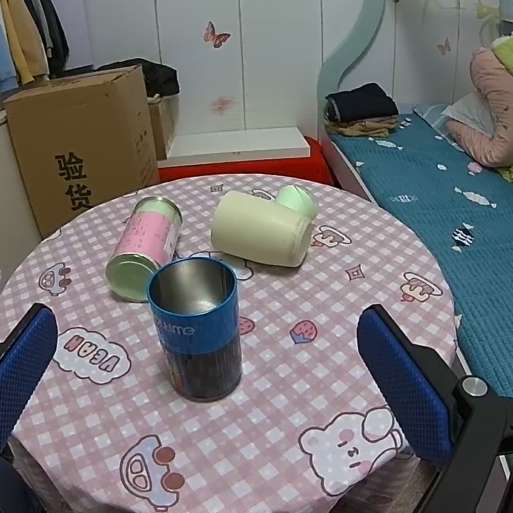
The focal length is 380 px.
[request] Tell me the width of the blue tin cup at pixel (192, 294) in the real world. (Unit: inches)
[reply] About 2.3 inches, judging by the image.
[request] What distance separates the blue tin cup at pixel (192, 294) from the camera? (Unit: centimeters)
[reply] Depth: 28.6 centimeters.
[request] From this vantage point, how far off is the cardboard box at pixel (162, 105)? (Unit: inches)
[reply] Roughly 62.5 inches.
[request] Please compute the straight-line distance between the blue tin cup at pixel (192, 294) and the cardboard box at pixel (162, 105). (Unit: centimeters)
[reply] The distance is about 140.3 centimeters.
